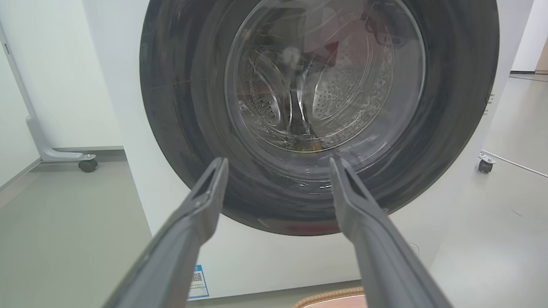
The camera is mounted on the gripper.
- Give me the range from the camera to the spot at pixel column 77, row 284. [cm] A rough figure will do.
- Approximately 62 centimetres.
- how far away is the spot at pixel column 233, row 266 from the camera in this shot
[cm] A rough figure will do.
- That's 53 centimetres.
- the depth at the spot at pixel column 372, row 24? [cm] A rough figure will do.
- It's roughly 36 centimetres from the lens.
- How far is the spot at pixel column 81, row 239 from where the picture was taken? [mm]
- 743 millimetres from the camera.
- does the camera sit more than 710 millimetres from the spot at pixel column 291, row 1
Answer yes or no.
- no
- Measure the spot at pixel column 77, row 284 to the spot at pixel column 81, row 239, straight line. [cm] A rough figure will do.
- I get 17 centimetres.
